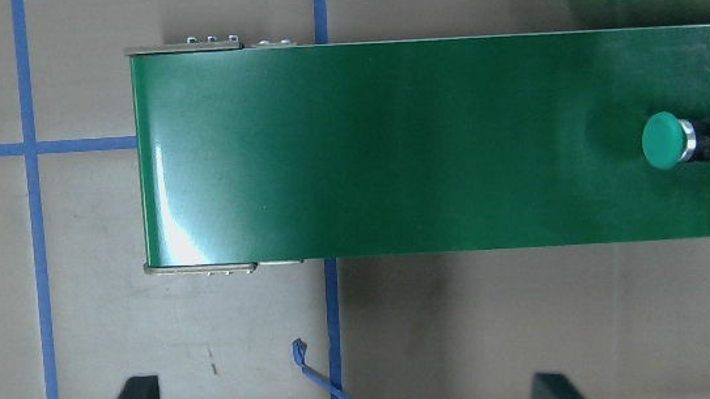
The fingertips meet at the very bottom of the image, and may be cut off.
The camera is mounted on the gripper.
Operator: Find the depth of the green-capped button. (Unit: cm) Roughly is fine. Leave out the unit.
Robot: 40
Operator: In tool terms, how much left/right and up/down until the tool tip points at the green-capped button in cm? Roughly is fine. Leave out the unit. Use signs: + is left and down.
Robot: (-23, -5)
